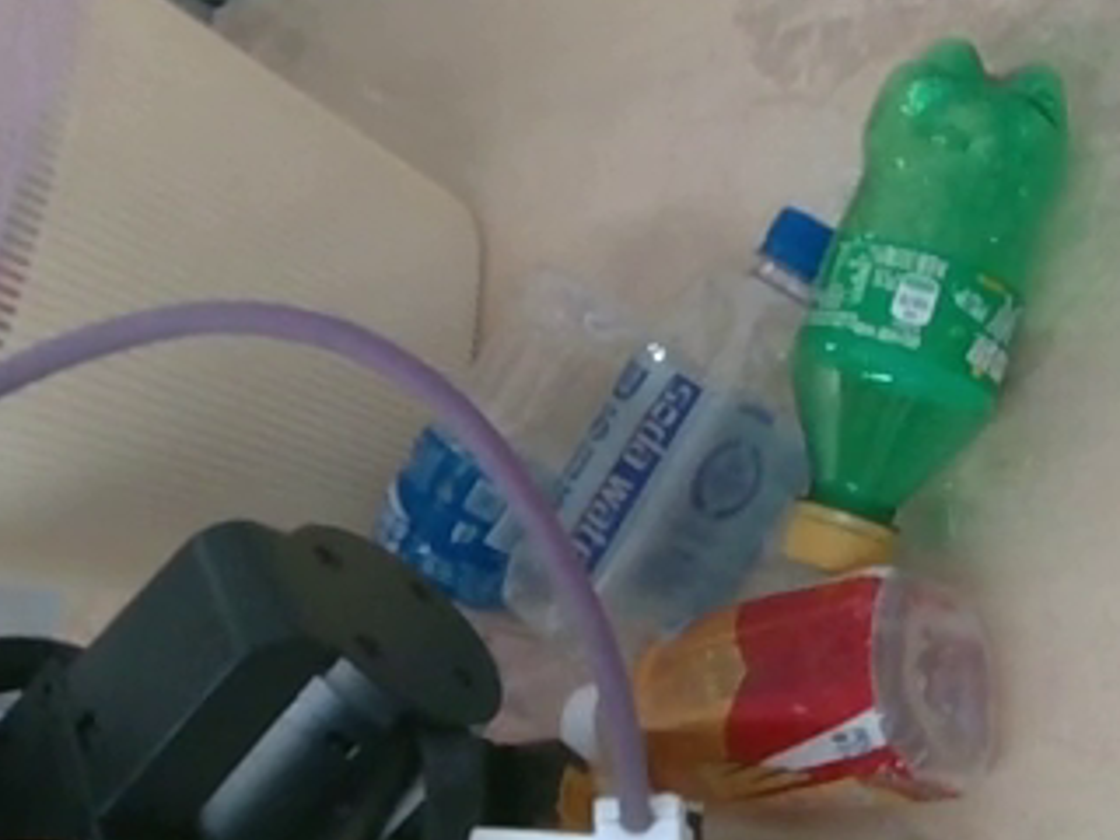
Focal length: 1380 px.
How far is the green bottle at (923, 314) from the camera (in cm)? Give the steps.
True size ≈ 5.7 cm
Edge pixels: (820, 281), (1010, 342)
Size in pixels = √((1010 - 820)² + (342 - 281)²) = 200 px
Distance = focal length × true size / size in pixels = 1380 × 5.7 / 200 = 39.3 cm
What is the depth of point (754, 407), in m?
0.43
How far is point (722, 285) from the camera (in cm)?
44.8
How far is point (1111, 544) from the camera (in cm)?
38.5
